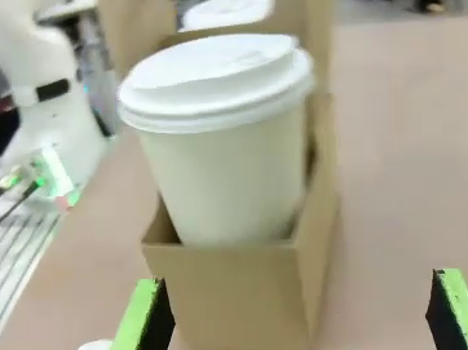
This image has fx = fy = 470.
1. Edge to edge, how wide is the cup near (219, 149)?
around 2.9 in
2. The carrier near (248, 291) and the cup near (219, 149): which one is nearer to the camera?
the cup
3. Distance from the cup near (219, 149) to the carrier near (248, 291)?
around 3.4 in
